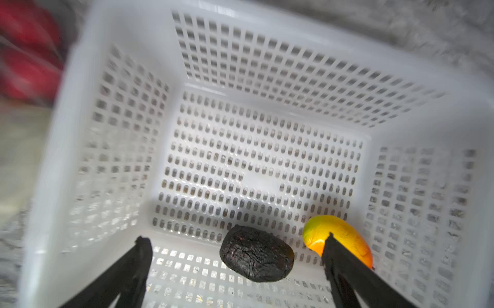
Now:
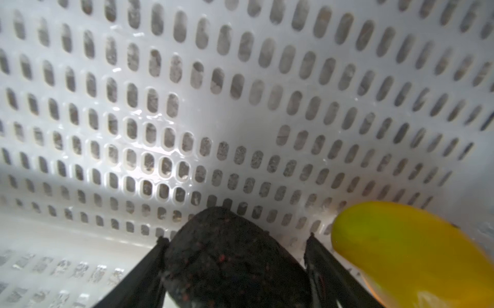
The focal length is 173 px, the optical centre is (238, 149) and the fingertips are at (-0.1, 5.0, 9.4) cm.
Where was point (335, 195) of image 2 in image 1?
[306, 214]
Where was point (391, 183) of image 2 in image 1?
[327, 207]
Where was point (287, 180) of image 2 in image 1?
[285, 207]
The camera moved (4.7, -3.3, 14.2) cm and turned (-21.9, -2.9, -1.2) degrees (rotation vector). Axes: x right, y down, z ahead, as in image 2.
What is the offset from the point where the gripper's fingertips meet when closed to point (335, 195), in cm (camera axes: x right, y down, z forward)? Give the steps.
Same point in image 1: (306, 214)
Lens distortion: small, but non-square pixels can throw off triangulation
Depth by eye ≈ 10.0 cm
Right of the camera = (x - centre x) · depth / focal length = (335 - 238) · 10.0 / 173 = 5.6 cm
Down from the camera = (y - centre y) · depth / focal length = (195 - 149) · 10.0 / 173 = 2.7 cm
From the fingertips = (right, down, depth) - fingertips = (5.6, 2.7, 10.0) - (-0.1, 5.0, 9.4) = (5.7, -2.3, 0.6) cm
Would closing now pinch that exact spot? no
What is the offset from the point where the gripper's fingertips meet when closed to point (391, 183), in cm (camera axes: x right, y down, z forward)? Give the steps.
Same point in image 1: (327, 207)
Lens distortion: small
Corrected for the turn = (327, 207) rotated by (21.9, 2.9, 1.2) degrees = (333, 141)
Shift in x = 333 - 391 = -58 px
Pixels from centre = 333 - 238 = 95 px
Depth = (focal length · move right - pixels from centre · move ahead) / shift = (173 · 4.7 - 95 · 14.2) / (-58) = (813.1 - 1349) / (-58) = -535.9 / (-58) = 9.2 cm
Right of the camera = (x - centre x) · depth / focal length = (391 - 238) · 9.2 / 173 = 8.1 cm
Down from the camera = (y - centre y) · depth / focal length = (183 - 149) · 9.2 / 173 = 1.8 cm
From the fingertips = (right, down, depth) - fingertips = (8.1, 1.8, 9.2) - (-0.1, 5.0, 9.4) = (8.2, -3.2, -0.2) cm
Would closing now pinch that exact spot? no
